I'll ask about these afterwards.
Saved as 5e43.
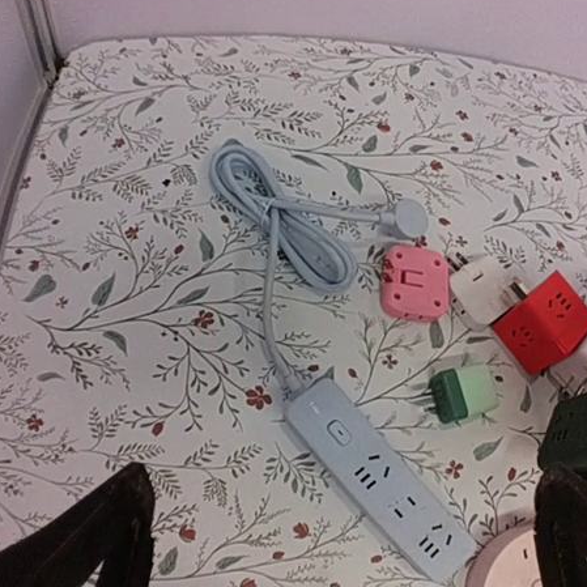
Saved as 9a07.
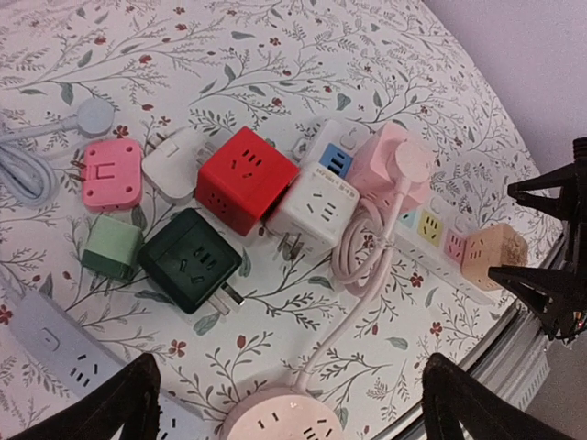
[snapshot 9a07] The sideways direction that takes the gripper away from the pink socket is right.
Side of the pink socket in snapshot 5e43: right.
